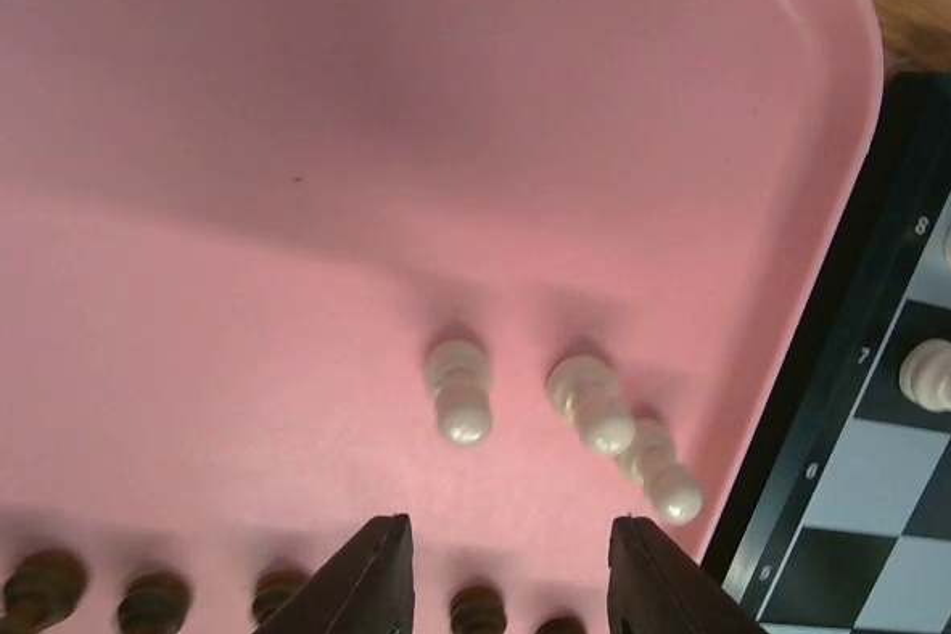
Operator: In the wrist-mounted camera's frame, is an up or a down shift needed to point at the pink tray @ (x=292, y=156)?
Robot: Up.
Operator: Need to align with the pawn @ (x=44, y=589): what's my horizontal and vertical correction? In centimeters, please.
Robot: Left by 10.2 cm and down by 3.8 cm.
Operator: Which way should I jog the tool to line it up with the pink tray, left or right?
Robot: Left.
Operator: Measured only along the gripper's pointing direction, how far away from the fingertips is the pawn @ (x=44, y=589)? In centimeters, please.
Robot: 2.7 cm.
